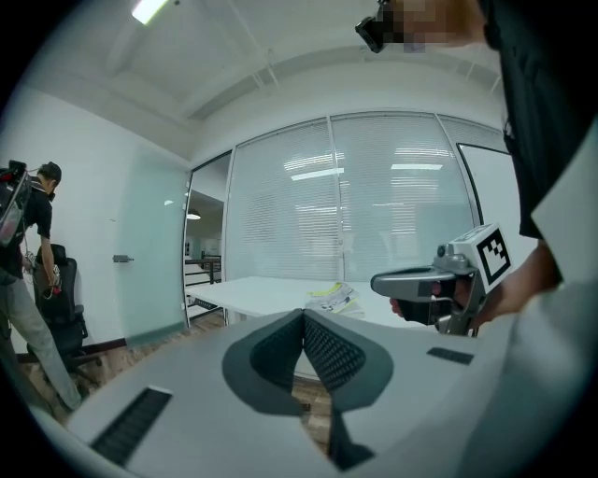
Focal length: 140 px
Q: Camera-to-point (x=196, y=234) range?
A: ~2.39 m
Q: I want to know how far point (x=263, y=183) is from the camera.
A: ~1.22 m
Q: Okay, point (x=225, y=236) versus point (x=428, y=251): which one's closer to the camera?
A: point (x=428, y=251)
